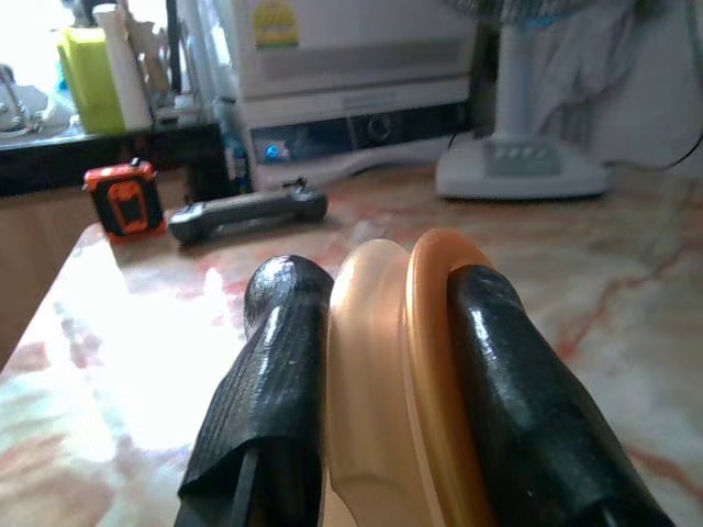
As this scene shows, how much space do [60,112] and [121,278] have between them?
90.3cm

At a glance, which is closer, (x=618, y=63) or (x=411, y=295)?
(x=411, y=295)

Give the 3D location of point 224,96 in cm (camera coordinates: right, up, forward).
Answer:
(-29.2, 37.1, 98.3)

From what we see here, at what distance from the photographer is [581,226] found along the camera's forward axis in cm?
52.8

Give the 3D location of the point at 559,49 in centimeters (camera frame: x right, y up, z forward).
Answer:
(39.4, 41.1, 84.9)

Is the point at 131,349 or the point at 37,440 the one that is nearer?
the point at 37,440

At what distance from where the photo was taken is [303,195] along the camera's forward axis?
1.969 feet

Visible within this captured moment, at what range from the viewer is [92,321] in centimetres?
40.7

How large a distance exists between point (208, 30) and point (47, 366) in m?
0.90

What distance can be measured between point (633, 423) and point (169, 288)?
41.2cm

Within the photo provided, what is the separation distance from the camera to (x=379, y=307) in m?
0.09

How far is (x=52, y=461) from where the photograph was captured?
0.837 feet

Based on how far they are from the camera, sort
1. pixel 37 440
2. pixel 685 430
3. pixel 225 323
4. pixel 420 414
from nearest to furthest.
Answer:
1. pixel 420 414
2. pixel 685 430
3. pixel 37 440
4. pixel 225 323

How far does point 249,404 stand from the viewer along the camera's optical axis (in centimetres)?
5.9

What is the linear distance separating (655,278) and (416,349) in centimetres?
40.4

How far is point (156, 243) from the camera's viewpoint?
584mm

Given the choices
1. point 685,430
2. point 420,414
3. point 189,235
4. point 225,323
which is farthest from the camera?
point 189,235

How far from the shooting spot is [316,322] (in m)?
0.08

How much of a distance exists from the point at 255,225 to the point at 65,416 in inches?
14.24

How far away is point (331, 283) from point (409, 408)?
0.118 feet

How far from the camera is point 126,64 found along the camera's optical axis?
903mm

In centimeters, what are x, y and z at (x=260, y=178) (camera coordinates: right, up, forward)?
(-20.1, 17.8, 93.7)

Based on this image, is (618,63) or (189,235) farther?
(618,63)
